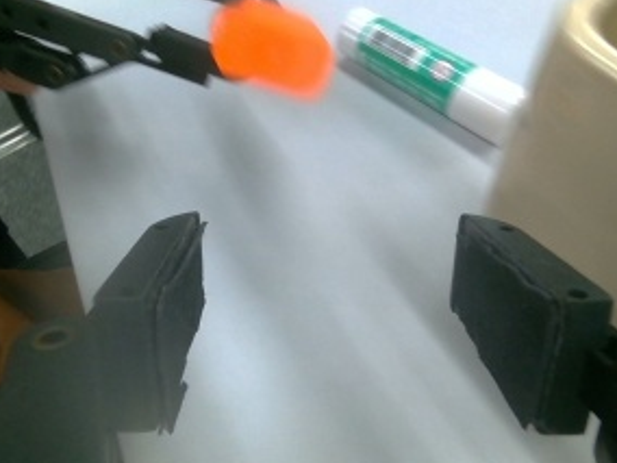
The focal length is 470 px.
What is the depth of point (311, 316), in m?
0.186
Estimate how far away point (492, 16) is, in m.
0.255
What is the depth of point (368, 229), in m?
0.201
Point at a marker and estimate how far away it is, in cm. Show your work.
Location: (455, 85)
Edge pixels: (416, 97), (441, 49)
Apparent size = sqrt((441 - 416)^2 + (97 - 49)^2) = 54 px
Real size: about 2.3 cm
Depth = focal length * real size / apparent size = 470 * 2.3 / 54 = 20.0 cm
